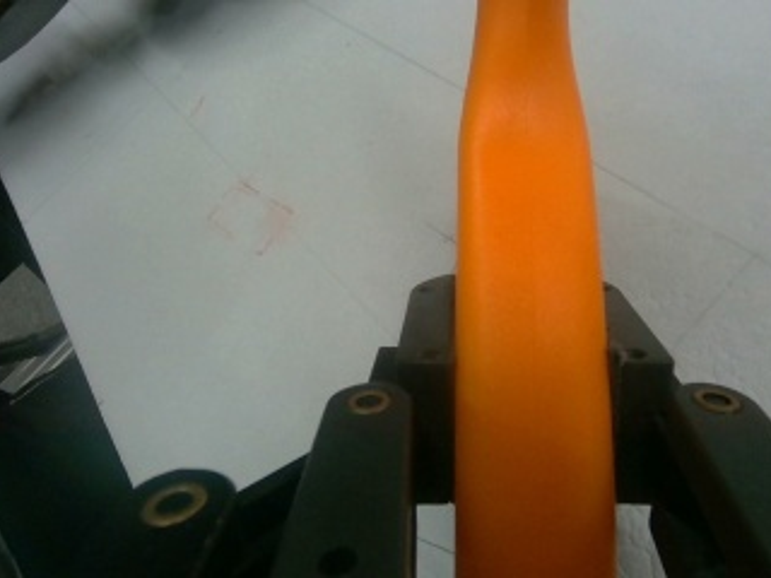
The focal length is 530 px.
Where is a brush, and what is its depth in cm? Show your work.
Location: (531, 242)
Opposite edges: (456, 289), (601, 289)
Span in the image = 601 - 456 = 145 px
True span ≈ 2.2 cm
Depth = focal length · true span / span in the image = 530 · 2.2 / 145 = 8.0 cm
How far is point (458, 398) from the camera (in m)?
0.077
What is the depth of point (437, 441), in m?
0.079
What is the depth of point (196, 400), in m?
0.199
